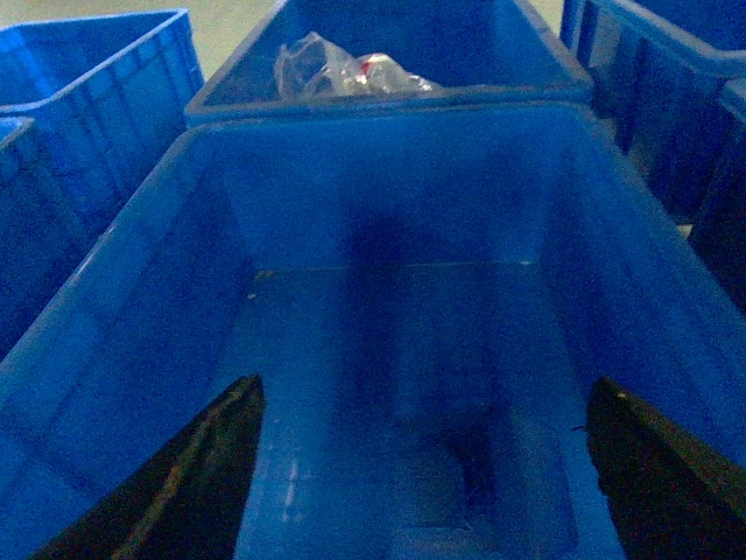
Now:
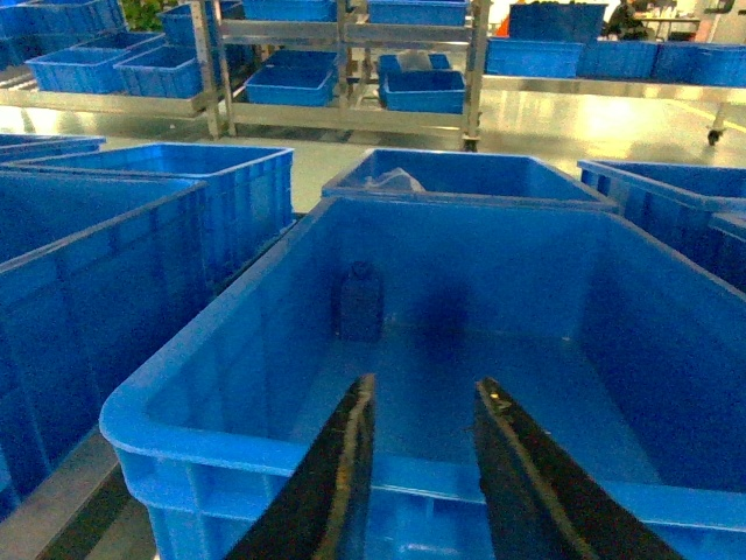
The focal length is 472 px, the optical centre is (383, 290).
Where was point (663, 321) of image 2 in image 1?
[631, 304]
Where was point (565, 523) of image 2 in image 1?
on the gripper
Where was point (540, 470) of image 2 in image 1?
on the gripper
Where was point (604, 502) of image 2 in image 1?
on the gripper
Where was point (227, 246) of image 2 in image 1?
[112, 182]
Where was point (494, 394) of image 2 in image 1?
on the gripper
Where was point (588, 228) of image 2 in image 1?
[547, 130]
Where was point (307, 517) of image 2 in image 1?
on the gripper
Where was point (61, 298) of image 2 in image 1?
out of view
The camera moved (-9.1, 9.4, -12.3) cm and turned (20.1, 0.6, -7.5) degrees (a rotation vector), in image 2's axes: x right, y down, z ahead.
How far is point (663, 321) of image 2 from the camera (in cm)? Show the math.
Same point in image 1: (631, 304)
Lens distortion: small
With the camera's turn undone = (631, 304) rotated by (-20.1, -0.6, 7.5) degrees = (631, 514)
Disparity in y = 514 − 321 = 193 px
Pixels from centre = 514 − 290 = 224 px
Depth = (focal length × move down − pixels from centre × move ahead) / disparity = (472 × 9.4 − 224 × (-12.3)) / 193 = (4436.8 − (-2755.2)) / 193 = 7192 / 193 = 37.3 cm
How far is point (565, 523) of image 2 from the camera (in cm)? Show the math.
Same point in image 1: it moves with the camera, so can't triangulate
Depth ≈ 6.4 cm
